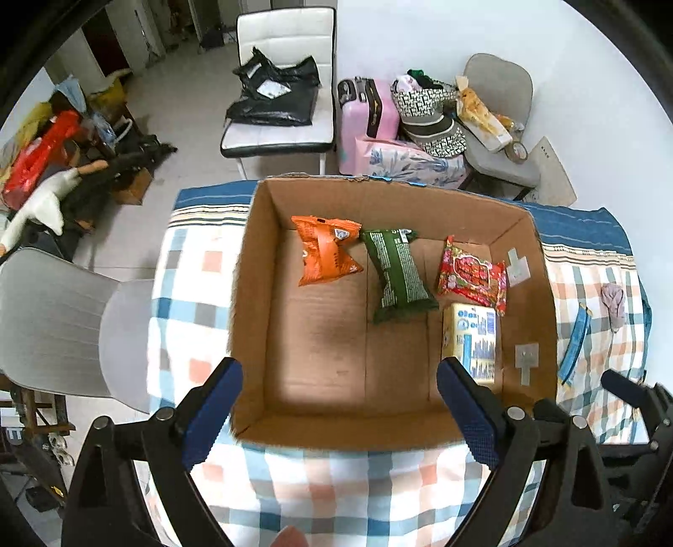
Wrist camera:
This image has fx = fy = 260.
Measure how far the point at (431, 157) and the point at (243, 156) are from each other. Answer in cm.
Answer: About 74.0 cm apart.
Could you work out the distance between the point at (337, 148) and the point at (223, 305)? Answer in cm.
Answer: Close to 97.2 cm.
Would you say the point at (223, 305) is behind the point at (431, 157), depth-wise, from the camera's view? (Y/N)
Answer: N
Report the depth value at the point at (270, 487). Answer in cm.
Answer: About 23.9 cm.
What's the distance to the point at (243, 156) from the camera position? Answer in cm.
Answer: 83.2 cm or so.
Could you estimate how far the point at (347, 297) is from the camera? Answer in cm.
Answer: Around 32.4 cm.
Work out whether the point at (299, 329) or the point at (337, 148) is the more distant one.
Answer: The farther one is the point at (337, 148).
